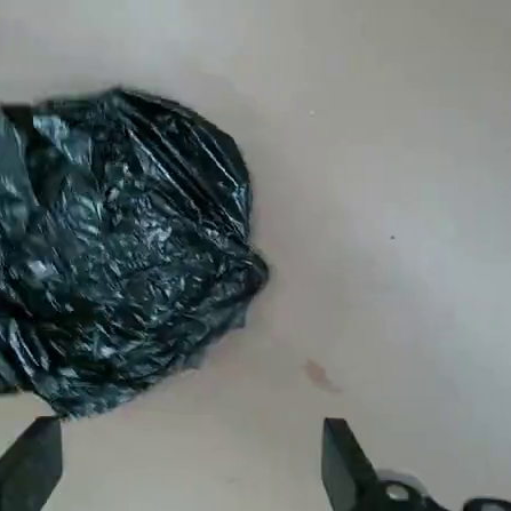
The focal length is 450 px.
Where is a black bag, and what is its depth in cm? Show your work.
Location: (100, 252)
Endpoints: (75, 98), (133, 395)
Size in the image = √((133 − 75)² + (395 − 98)²) = 303 px
Physical size ≈ 33.0 cm
Distance = focal length × physical size / size in the image = 450 × 33.0 / 303 = 49.0 cm
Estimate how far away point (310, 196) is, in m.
0.49
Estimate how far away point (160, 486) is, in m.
0.64
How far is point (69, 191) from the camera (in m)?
0.48
